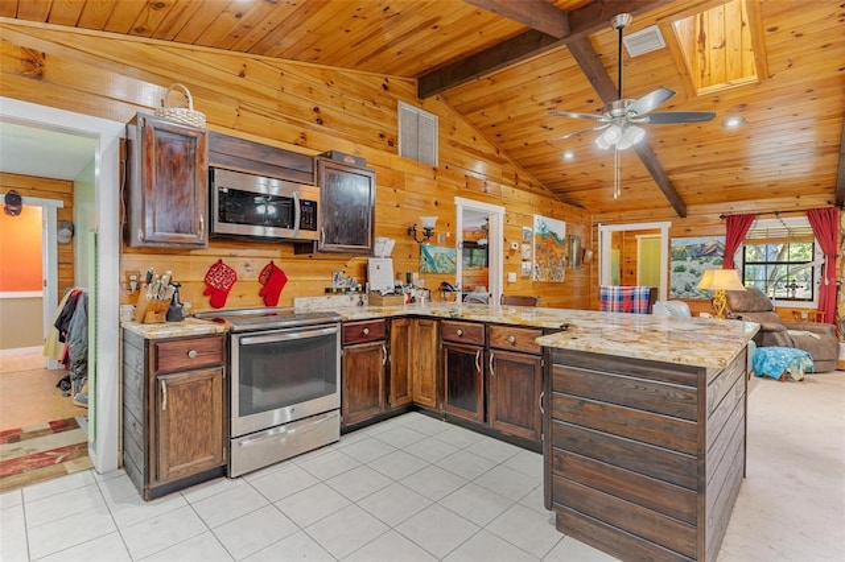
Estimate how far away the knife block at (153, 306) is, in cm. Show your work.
Edges: (133, 319), (173, 287)
True size ≈ 31.4 cm
Size in the image = sqrt((173 - 133)^2 + (319 - 287)^2) = 51 px
Focal length ≈ 420 px
Depth = focal length * true size / size in the image = 420 * 31.4 / 51 = 258.6 cm
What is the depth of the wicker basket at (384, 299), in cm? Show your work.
Edges: (367, 298), (405, 301)
True size ≈ 35.5 cm
Size in the image = sqrt((405 - 367)^2 + (301 - 298)^2) = 38 px
Depth = focal length * true size / size in the image = 420 * 35.5 / 38 = 392.4 cm
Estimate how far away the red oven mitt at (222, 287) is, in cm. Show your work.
Edges: (229, 265), (209, 306)
True size ≈ 33.4 cm
Size in the image = sqrt((229 - 209)^2 + (306 - 265)^2) = 46 px
Depth = focal length * true size / size in the image = 420 * 33.4 / 46 = 305.0 cm
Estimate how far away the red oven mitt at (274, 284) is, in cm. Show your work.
Edges: (279, 266), (263, 305)
True size ≈ 34.0 cm
Size in the image = sqrt((279 - 263)^2 + (305 - 266)^2) = 42 px
Depth = focal length * true size / size in the image = 420 * 34.0 / 42 = 340.0 cm
